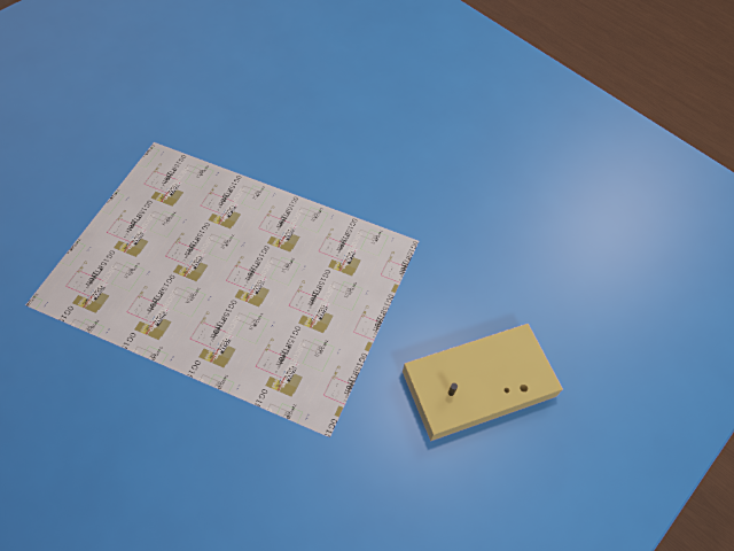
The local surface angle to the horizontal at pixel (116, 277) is 0°.
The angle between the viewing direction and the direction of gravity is 30°.
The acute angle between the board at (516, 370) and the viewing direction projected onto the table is 66°.
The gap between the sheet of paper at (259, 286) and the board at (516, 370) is 34 mm.
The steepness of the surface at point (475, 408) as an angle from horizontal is 0°.
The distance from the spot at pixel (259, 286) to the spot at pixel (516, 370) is 241 mm.
